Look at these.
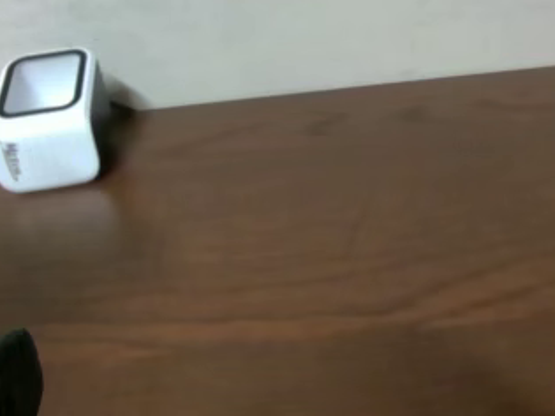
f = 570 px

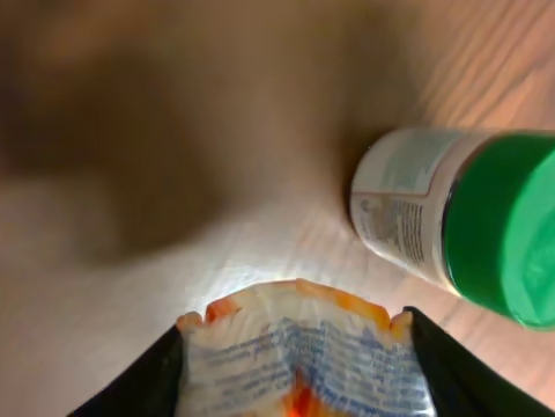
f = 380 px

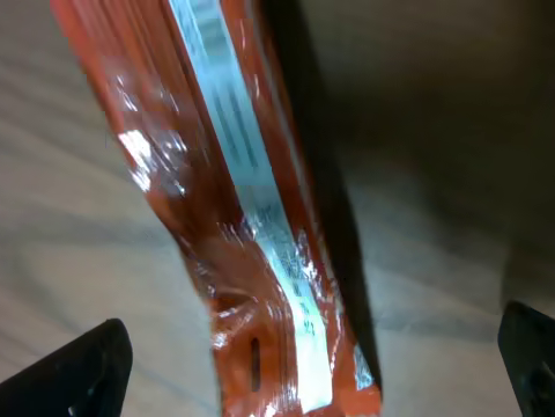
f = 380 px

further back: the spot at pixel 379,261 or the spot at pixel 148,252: the spot at pixel 148,252
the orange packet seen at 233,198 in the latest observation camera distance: 94 mm
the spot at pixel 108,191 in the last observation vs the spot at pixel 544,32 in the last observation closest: the spot at pixel 544,32 in the last observation
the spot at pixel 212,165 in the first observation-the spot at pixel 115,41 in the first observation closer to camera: the spot at pixel 212,165 in the first observation
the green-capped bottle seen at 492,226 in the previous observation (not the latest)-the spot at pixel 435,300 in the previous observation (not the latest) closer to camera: the green-capped bottle seen at 492,226 in the previous observation (not the latest)
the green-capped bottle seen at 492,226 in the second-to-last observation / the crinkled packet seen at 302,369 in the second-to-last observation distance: 75 mm
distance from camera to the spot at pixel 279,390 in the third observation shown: 106 mm
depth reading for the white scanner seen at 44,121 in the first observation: 475 mm
